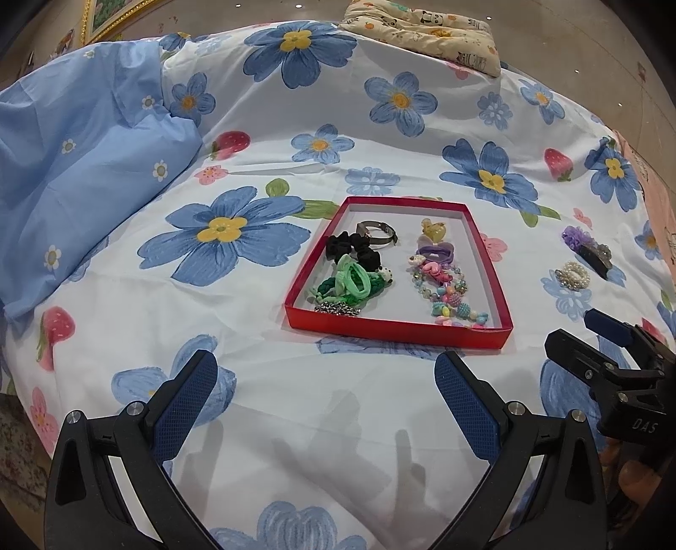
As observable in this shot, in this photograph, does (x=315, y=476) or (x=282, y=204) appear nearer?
(x=315, y=476)

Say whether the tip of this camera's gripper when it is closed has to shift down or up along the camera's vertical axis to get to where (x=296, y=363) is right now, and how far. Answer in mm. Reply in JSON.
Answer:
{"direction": "down", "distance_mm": 24}

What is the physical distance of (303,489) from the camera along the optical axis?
0.108 metres

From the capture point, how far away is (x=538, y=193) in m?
0.485

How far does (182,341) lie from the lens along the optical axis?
0.683 feet

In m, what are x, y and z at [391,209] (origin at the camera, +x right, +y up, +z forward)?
(0.113, 0.119, 0.432)

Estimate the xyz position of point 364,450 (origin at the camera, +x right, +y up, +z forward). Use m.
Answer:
(0.021, -0.095, 0.120)

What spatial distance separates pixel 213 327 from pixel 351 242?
0.658ft

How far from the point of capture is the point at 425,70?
1.468 ft

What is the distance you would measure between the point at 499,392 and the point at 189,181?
25.41 inches

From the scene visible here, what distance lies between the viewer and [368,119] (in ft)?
1.727

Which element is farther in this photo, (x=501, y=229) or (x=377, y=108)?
(x=377, y=108)

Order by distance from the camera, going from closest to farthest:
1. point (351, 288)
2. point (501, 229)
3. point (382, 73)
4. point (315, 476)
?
point (315, 476) < point (351, 288) < point (501, 229) < point (382, 73)

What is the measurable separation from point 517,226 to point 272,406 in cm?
47.8

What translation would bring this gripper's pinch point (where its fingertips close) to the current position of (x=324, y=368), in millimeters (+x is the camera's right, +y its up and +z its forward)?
(-1, -25, 36)

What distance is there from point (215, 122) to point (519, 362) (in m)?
0.782

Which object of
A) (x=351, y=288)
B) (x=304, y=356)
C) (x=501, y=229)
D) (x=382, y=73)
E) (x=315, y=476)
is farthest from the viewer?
(x=382, y=73)

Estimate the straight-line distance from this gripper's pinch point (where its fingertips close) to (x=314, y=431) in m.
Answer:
0.051

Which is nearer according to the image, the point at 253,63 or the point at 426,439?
the point at 426,439

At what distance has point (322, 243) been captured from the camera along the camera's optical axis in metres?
0.334

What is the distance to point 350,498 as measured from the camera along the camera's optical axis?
0.338 ft

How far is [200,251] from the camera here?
1.134 ft

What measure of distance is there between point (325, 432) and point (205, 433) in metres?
0.074

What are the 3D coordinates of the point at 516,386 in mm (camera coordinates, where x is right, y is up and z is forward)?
(140, -79, 141)

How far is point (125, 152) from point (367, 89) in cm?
57.2

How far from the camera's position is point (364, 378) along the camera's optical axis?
15.8 cm

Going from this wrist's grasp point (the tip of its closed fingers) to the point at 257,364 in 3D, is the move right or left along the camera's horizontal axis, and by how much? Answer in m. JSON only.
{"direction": "left", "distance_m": 0.047}
